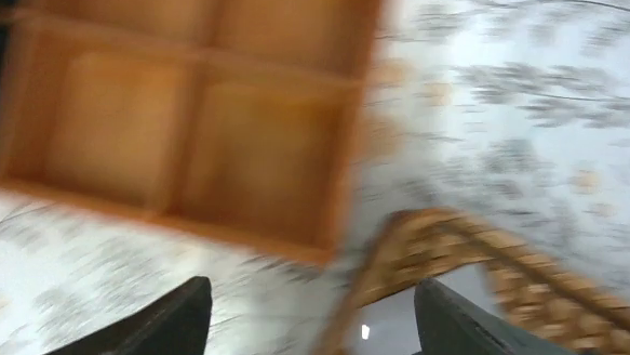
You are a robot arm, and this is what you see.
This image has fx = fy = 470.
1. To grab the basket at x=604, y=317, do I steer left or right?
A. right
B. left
A
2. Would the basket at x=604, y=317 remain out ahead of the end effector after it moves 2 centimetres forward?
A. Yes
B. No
A
